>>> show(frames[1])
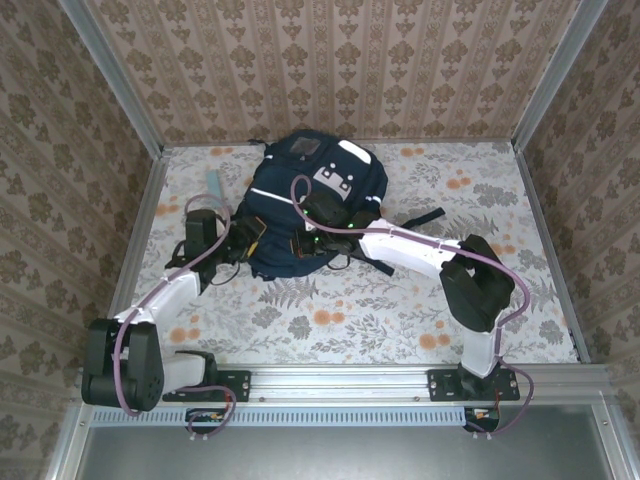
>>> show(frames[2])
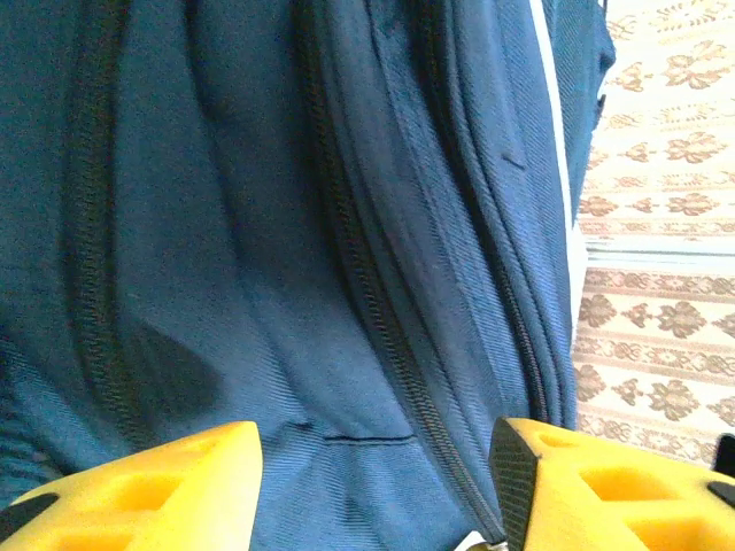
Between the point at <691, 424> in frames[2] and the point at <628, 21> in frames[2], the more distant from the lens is the point at <691, 424> in frames[2].
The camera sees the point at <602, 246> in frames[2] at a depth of 86.6 cm.
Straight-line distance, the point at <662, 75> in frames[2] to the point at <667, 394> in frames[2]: 51.3 cm.
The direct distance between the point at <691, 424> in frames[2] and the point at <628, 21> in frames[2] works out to 60.7 cm.
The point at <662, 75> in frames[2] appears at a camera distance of 49.4 cm.
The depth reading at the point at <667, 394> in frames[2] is 73.5 cm.
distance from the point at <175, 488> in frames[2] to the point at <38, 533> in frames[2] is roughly 1.7 cm
